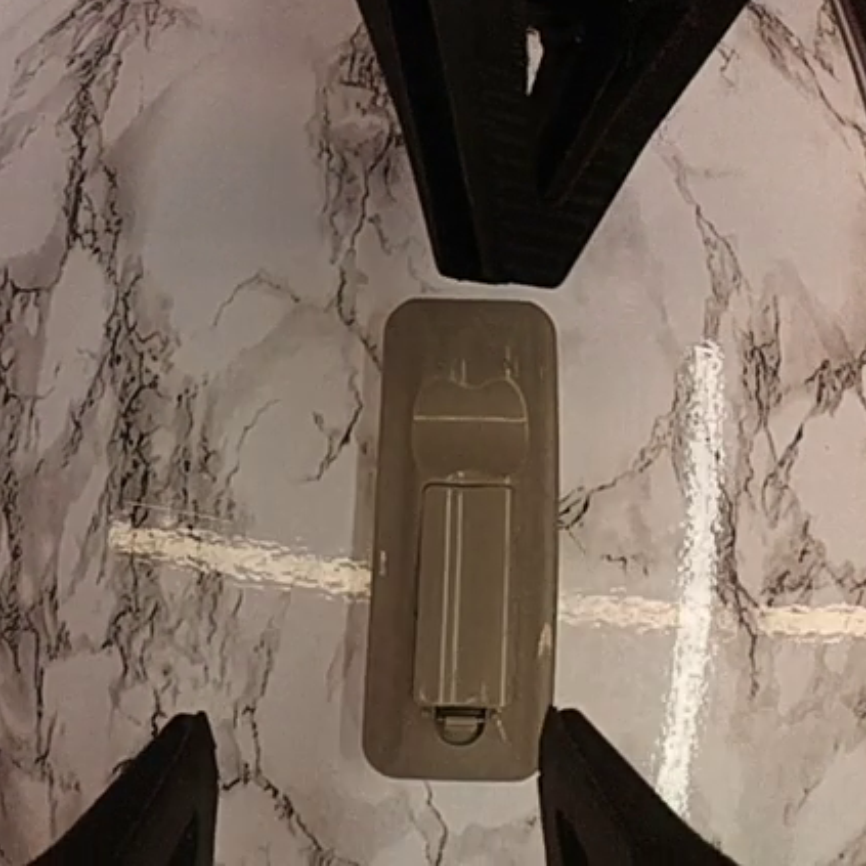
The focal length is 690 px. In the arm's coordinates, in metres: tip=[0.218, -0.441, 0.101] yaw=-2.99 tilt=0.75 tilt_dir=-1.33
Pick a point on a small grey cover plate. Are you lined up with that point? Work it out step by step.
Small grey cover plate: pixel (463, 598)
Going straight down, the gripper lands at: (402, 696)
Offset right in the image ≈ 0.015 m
Offset up in the image ≈ 0.024 m
Image right, in the arm's axes = (cos(yaw), sin(yaw)) = (cos(-2.99), sin(-2.99)) = (-0.989, -0.151)
Image up, in the arm's axes = (-sin(yaw), cos(yaw)) = (0.151, -0.989)
Move = offset right · image right + offset up · image up = 0.015 · (-0.989, -0.151) + 0.024 · (0.151, -0.989) = (-0.011, -0.026) m
Goal = tip + move = (0.218, -0.441) + (-0.011, -0.026) = (0.207, -0.467) m
Length of the move = √((-0.011)² + (-0.026)²) = 0.028 m
Lined up (within 0.02 m)? 0.028 ≥ 0.02, so no
